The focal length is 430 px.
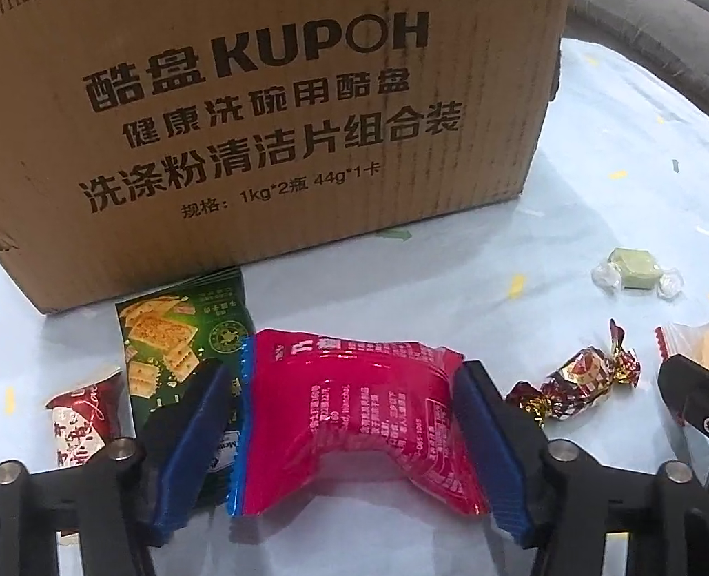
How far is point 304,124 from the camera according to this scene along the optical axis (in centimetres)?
12.7

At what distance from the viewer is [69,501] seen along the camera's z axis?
2.44 inches

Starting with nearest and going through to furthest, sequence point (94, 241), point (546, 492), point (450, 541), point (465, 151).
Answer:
point (546, 492) < point (450, 541) < point (94, 241) < point (465, 151)

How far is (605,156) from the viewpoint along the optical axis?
21.7cm

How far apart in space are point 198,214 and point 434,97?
0.09m

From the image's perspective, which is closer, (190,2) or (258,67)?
(190,2)

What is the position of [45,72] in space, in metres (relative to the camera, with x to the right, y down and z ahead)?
(-0.085, -0.058, 0.082)

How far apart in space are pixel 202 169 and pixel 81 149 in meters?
0.04

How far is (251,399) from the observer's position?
0.11m

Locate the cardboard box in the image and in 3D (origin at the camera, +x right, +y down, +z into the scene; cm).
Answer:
(236, 80), at (-3.4, -5.9, 10.8)

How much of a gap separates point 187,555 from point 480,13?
0.19 m

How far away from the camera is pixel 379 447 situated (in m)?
0.10

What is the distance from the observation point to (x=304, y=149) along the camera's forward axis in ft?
0.44

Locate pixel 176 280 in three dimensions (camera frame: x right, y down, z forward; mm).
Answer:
(-73, -3, 162)

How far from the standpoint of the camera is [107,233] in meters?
0.13

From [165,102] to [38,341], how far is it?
12.3 cm

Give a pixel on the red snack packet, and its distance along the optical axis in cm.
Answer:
(357, 424), 9.6 cm

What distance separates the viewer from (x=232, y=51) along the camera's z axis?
100 mm

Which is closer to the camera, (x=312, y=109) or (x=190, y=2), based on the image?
(x=190, y=2)
